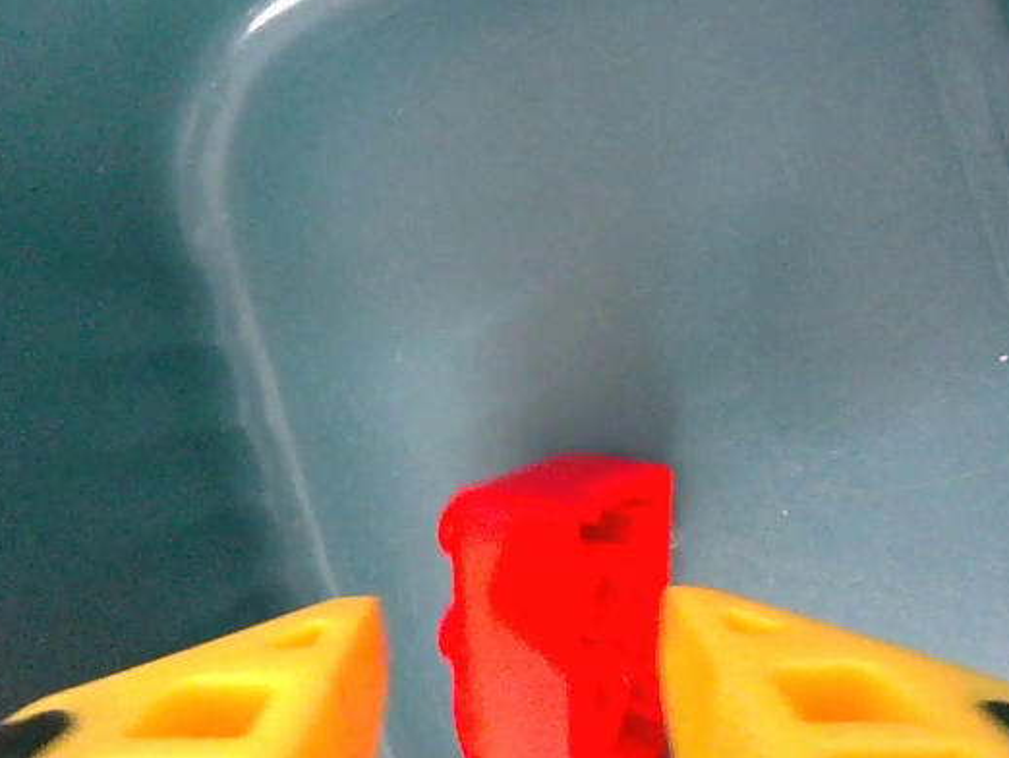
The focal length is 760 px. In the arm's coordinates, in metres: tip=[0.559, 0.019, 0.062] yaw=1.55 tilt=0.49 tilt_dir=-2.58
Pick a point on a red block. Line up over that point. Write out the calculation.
Red block: pixel (557, 544)
Going straight down, the gripper lands at: (524, 626)
Gap right in the image ≈ 0.005 m
Gap up in the image ≈ 0.010 m
Image right, in the arm's axes = (cos(yaw), sin(yaw)) = (cos(1.55), sin(1.55)) = (0.021, 1.000)
Image up, in the arm's axes = (-sin(yaw), cos(yaw)) = (-1.000, 0.021)
Move = gap right * image right + gap up * image up = 0.005 * (0.021, 1.000) + 0.010 * (-1.000, 0.021) = (-0.010, 0.005) m
Target = tip + move = (0.559, 0.019) + (-0.010, 0.005) = (0.549, 0.024) m
Distance to move = sqrt((-0.010)^2 + 0.005^2) = 0.011 m
Lined up to begin with (within 0.02 m)? 0.011 < 0.02, so yes
